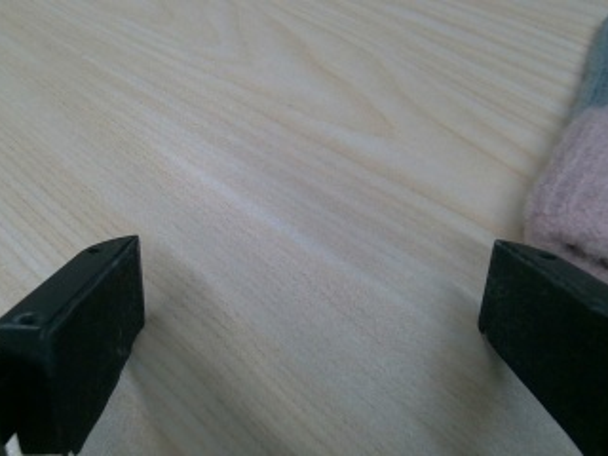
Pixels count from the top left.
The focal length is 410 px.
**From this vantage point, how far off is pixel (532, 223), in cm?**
10.8 centimeters.

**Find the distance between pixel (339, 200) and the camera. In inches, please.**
4.7 inches.

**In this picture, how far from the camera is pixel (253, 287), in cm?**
10.5 centimeters.

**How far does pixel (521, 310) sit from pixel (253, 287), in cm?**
5.9 centimeters.

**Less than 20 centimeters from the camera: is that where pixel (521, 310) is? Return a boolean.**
True

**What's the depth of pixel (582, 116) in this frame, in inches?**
4.9 inches.

